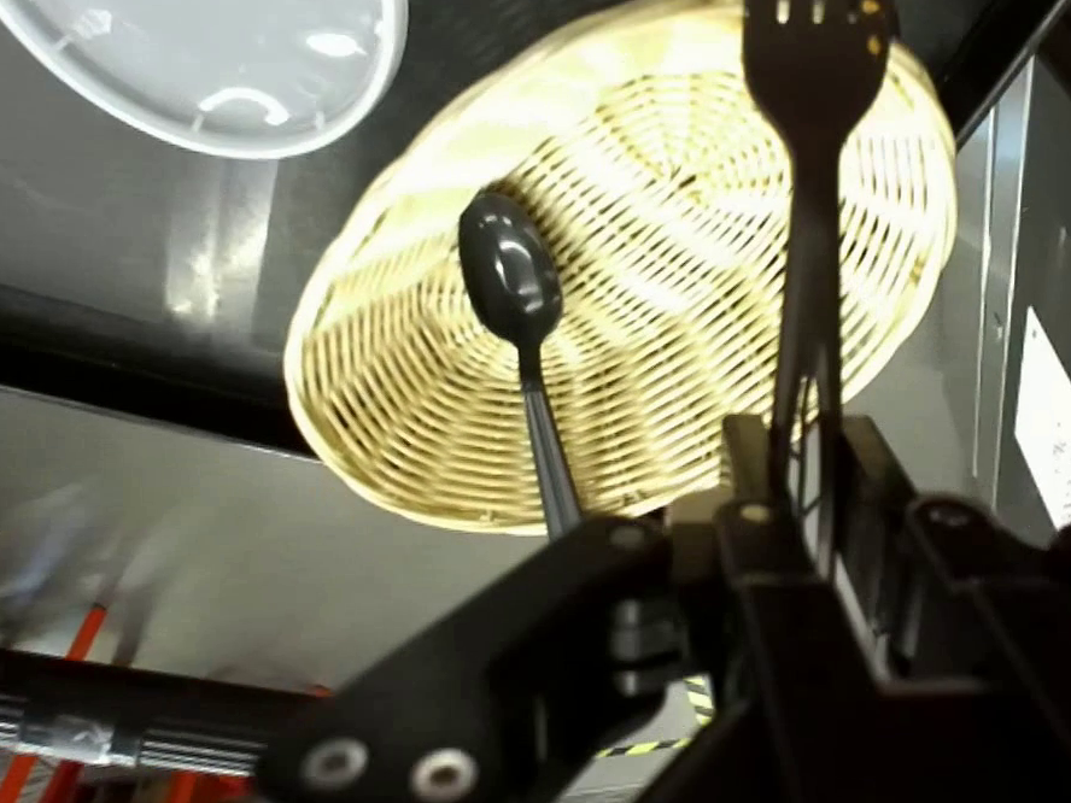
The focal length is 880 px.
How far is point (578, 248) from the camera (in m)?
0.32
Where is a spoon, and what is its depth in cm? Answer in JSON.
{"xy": [511, 270], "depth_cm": 30.7}
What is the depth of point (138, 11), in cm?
25.8
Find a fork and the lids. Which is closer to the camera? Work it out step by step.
Fork: pixel (818, 85), depth ≈ 15.5 cm
Lids: pixel (174, 44), depth ≈ 26.4 cm
Comparison: 15.5 < 26.4
Closer: fork
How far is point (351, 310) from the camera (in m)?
0.29
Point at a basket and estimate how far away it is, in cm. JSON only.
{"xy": [668, 368], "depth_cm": 34.3}
